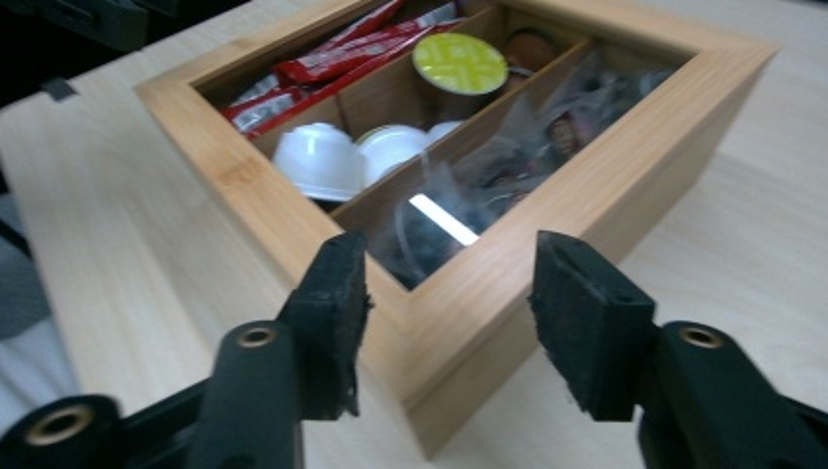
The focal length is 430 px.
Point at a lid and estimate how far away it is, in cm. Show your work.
Pixel: (457, 61)
Edges: (415, 52), (506, 75)
Size in the image = √((506 − 415)² + (75 − 52)²) = 94 px
True size ≈ 5.3 cm
Depth = focal length × true size / size in the image = 430 × 5.3 / 94 = 24.2 cm
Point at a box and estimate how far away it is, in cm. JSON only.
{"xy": [450, 337], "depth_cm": 12.3}
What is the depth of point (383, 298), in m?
0.133
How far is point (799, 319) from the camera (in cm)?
20.2
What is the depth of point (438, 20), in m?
0.293
